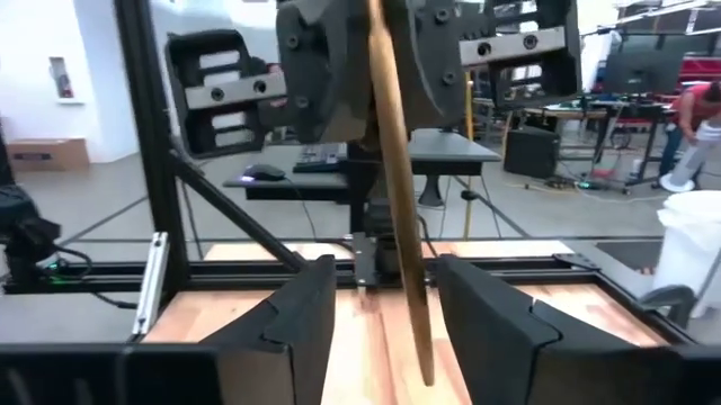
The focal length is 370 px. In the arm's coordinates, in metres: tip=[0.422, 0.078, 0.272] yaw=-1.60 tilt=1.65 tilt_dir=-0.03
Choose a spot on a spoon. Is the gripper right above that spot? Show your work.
Spoon: pixel (401, 214)
Going straight down, the gripper lands at: (393, 267)
Offset right in the image ≈ 0.001 m
Offset up in the image ≈ -0.003 m
Image right, in the arm's axes = (cos(yaw), sin(yaw)) = (cos(-1.60), sin(-1.60)) = (-0.029, -1.000)
Image up, in the arm's axes = (-sin(yaw), cos(yaw)) = (1.000, -0.029)
Move = offset right × image right + offset up × image up = 0.001 × (-0.029, -1.000) + (-0.003) × (1.000, -0.029) = (-0.003, -0.001) m
Goal = tip + move = (0.422, 0.078) + (-0.003, -0.001) = (0.419, 0.077) m
Distance to move = √((-0.003)² + (-0.001)²) = 0.003 m
Lined up (within 0.02 m)? 0.003 < 0.02, so yes
